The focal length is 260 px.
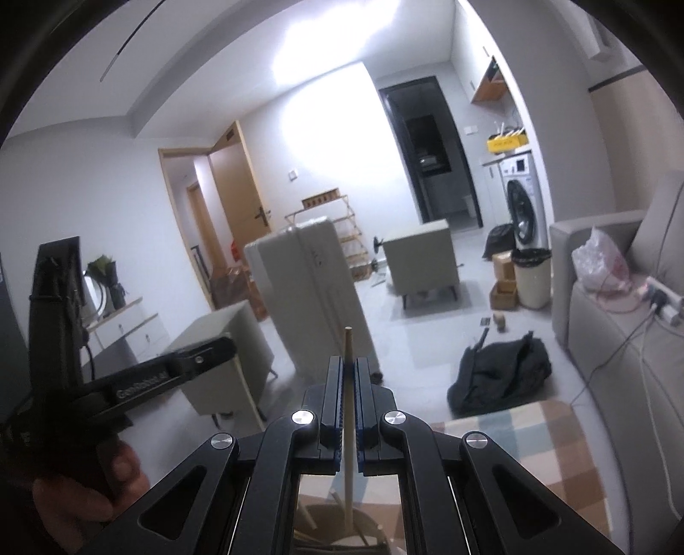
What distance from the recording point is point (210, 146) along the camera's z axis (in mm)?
2704

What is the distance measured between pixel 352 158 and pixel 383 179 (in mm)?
396

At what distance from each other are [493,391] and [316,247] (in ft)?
2.51

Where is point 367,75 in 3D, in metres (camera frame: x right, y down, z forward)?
(0.195, -2.306, 2.016)

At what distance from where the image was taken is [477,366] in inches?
35.38

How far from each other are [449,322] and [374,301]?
28.97 inches

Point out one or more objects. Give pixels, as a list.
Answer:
- thin round wooden chopstick (349, 410)

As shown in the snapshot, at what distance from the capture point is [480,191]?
271.2 cm

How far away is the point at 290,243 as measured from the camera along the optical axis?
838 mm

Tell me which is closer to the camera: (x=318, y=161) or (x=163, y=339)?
(x=163, y=339)

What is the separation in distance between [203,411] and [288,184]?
2.47 meters

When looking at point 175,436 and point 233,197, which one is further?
point 233,197

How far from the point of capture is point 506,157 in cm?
157.3

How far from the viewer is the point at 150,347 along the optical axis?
140.8 centimetres

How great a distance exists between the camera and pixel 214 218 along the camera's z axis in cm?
321.3

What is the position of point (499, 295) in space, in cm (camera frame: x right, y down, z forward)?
(82.9, -0.9, 128.7)

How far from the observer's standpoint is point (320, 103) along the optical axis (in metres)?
2.25

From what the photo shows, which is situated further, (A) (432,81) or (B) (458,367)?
(A) (432,81)
